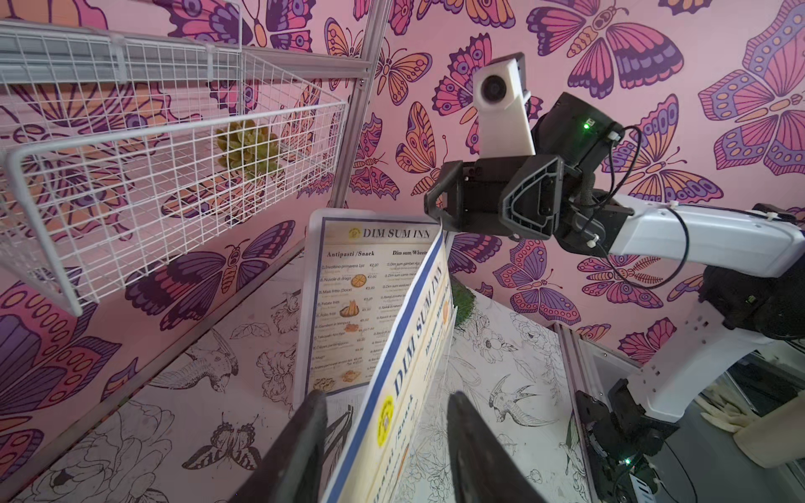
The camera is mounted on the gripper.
1. What's the range from the camera to the succulent at pixel (247,143)?
A) 56.0 cm
B) 28.7 cm
B
2. Left or right: where is the succulent at pixel (247,143) relative to the jaws?
A) right
B) left
B
3. Teleop check: in the wrist view, should I jog up or down to line up with the succulent at pixel (247,143), and how far?
A) up: 4.6 cm
B) down: 4.6 cm
A
